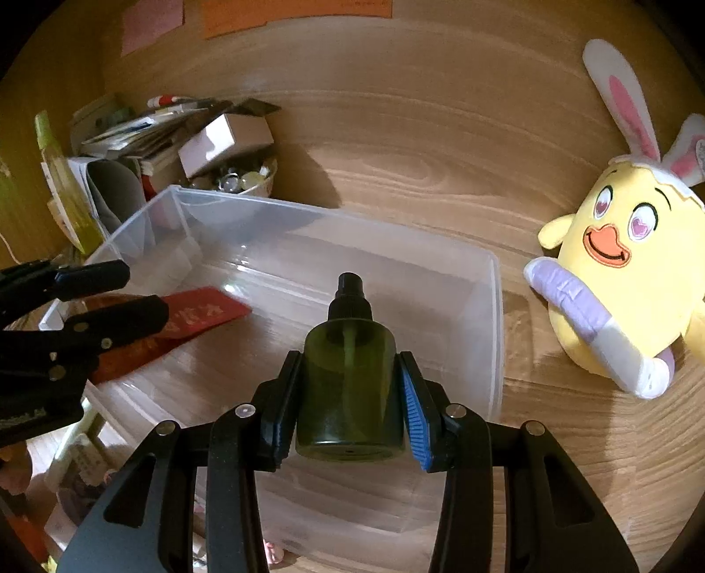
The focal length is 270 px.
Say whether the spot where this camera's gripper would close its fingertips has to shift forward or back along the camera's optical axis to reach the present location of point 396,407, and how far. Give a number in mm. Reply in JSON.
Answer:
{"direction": "back", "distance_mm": 36}

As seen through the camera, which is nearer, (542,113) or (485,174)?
(542,113)

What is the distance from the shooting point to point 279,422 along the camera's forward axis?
0.242 ft

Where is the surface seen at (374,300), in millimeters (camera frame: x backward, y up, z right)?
(-203, -6, 20)

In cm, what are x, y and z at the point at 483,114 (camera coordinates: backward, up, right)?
(-17.8, 15.5, 11.8)

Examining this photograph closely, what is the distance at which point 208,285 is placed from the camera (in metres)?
0.217

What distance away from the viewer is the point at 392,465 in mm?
133

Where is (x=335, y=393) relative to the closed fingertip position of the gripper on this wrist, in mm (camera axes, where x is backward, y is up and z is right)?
(39, 2, -5)

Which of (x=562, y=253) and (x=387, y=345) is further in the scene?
(x=562, y=253)

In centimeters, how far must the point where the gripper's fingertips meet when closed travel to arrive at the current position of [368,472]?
6.7

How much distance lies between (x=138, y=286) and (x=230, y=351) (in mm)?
101

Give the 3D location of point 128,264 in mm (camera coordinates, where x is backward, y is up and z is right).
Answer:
(-163, 22, -173)

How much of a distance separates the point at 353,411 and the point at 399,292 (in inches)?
4.58

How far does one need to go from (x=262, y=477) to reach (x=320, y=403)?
8.7 centimetres

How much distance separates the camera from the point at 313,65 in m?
0.186

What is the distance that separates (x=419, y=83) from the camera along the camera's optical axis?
0.579 feet

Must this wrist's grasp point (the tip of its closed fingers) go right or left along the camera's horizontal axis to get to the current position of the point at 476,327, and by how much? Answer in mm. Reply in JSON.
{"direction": "right", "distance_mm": 69}

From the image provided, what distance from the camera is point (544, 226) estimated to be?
8.89 inches

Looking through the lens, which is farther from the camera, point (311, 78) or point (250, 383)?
point (311, 78)

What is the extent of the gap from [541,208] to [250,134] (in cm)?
29.7

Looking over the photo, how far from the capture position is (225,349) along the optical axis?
7.05 inches

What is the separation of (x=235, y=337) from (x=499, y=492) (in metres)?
0.211

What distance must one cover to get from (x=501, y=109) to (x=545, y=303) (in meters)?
0.186

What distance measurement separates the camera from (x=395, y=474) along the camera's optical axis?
12.9 centimetres

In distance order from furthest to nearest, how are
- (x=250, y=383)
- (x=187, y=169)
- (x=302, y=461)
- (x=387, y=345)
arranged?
(x=187, y=169) > (x=250, y=383) > (x=302, y=461) > (x=387, y=345)

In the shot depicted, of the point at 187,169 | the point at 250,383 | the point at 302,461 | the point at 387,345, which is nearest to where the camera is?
the point at 387,345

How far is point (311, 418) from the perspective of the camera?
8.8 cm
